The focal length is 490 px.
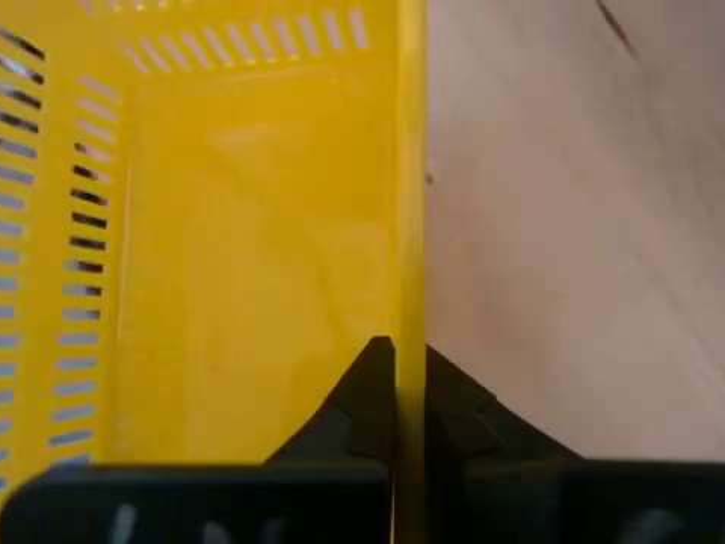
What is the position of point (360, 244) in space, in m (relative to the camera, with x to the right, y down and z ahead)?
(-0.001, -0.009, 0.154)

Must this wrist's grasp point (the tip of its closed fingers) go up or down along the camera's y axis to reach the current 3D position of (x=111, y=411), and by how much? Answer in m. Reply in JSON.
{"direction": "down", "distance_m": 0.027}

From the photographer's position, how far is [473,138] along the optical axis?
188 mm

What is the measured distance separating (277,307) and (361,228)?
3.7cm

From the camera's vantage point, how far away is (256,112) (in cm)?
16.5

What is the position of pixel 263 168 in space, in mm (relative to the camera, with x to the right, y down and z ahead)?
(-33, -34, 162)

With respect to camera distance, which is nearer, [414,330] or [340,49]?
[414,330]

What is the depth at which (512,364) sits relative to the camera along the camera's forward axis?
0.174m

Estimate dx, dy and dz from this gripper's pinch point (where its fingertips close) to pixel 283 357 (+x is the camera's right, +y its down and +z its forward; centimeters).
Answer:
(-3.3, 0.8, 4.3)

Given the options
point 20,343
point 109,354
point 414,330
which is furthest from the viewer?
point 109,354

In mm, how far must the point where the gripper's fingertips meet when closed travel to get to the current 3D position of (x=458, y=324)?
78

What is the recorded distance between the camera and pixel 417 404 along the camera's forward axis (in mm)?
80

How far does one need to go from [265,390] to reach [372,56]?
11.3 centimetres

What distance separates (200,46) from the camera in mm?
158

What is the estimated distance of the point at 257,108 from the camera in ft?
0.541

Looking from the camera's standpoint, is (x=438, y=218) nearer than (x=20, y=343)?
No

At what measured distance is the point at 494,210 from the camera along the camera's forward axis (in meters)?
0.182

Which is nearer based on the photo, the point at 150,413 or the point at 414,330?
the point at 414,330

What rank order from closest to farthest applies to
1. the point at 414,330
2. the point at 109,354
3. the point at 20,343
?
the point at 414,330 < the point at 20,343 < the point at 109,354

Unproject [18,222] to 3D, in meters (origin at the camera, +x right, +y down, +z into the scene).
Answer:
(-0.094, -0.013, 0.131)

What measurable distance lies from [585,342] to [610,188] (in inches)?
2.11

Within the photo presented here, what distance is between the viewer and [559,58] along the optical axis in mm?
180

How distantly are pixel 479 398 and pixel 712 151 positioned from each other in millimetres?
141

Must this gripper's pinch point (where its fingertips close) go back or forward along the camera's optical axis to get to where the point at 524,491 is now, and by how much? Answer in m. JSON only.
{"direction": "back", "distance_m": 0.061}

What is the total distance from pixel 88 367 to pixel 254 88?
10.6 centimetres

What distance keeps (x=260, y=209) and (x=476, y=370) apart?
0.312 feet

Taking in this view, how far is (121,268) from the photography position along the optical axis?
163 mm
